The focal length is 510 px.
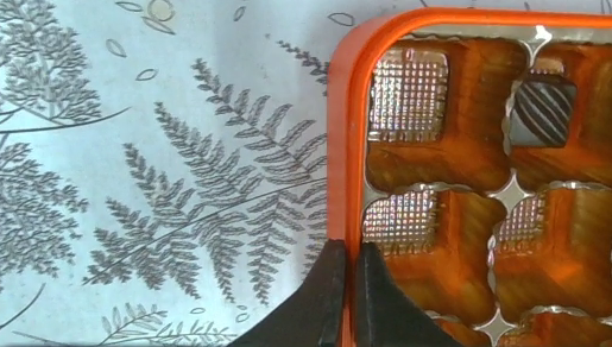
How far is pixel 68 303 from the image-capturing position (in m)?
0.19

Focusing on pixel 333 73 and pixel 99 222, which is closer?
pixel 333 73

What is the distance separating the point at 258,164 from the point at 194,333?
71 millimetres

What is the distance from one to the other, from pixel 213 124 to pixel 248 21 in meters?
0.04

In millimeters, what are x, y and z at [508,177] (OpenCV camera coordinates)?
(67, 1, 163)

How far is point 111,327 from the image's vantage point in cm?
19.6

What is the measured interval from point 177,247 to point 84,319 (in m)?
0.04

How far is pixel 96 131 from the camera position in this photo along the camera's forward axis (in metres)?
0.18

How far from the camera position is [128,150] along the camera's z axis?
0.18 meters

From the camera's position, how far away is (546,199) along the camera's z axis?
17.9cm

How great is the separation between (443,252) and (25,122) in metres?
0.15

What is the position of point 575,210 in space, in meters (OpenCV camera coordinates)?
(0.099, 0.014, 0.177)

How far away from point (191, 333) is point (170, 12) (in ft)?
0.38

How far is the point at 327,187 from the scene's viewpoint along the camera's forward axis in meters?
0.18

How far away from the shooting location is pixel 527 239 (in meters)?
0.18

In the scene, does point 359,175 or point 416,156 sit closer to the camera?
point 359,175

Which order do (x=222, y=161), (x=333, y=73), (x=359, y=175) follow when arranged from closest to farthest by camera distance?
(x=359, y=175)
(x=333, y=73)
(x=222, y=161)

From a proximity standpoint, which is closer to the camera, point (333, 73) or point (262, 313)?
point (333, 73)

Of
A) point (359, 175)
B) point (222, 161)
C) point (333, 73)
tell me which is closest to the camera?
point (359, 175)

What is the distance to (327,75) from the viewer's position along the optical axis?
176mm

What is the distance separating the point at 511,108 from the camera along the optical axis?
160 millimetres

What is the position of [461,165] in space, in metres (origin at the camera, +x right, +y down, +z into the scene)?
(0.052, -0.003, 0.168)

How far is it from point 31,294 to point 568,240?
197mm
